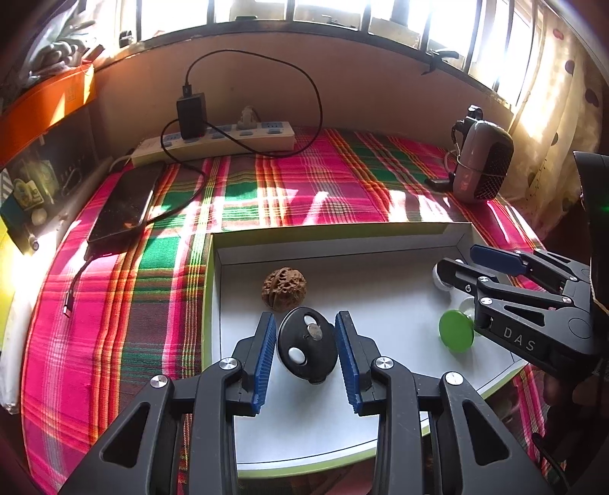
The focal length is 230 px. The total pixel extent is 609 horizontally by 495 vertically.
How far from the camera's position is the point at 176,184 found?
0.251 m

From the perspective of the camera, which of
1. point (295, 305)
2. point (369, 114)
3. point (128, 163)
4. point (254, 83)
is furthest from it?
point (369, 114)

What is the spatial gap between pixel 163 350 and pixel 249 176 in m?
0.211

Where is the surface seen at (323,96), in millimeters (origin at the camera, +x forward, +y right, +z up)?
(365, 36, 305)

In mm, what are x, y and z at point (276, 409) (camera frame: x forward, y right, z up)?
(114, -16, -87)

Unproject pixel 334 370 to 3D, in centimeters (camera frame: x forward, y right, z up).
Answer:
(13.3, 1.9, -6.9)

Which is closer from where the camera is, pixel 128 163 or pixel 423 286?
pixel 423 286

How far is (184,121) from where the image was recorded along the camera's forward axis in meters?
0.266

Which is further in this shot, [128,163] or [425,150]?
[425,150]

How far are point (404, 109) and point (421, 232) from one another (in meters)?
0.376

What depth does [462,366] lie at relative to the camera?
0.135m

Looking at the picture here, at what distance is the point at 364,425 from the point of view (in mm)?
111

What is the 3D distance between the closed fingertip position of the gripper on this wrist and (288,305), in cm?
1.7

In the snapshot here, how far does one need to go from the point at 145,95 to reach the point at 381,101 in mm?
458

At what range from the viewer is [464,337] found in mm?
129

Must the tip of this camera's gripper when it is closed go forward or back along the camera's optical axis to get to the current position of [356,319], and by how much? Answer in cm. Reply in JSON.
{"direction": "forward", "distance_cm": 2.7}

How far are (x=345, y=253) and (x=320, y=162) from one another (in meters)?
0.173

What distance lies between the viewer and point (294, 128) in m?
0.387

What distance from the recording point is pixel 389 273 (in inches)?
7.32

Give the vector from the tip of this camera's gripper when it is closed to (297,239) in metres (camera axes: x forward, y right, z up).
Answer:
(0.039, -0.005, 0.049)

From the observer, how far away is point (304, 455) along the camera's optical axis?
9.7 cm

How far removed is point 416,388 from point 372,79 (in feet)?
1.602

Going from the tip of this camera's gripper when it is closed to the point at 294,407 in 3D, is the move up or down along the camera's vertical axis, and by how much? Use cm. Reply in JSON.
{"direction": "down", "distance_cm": 5.1}

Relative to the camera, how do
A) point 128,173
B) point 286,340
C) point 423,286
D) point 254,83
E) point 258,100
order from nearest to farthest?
1. point 286,340
2. point 423,286
3. point 128,173
4. point 254,83
5. point 258,100

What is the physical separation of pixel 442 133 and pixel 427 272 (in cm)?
45.8

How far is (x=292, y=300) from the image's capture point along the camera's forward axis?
0.468 feet

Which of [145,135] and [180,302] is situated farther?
[145,135]
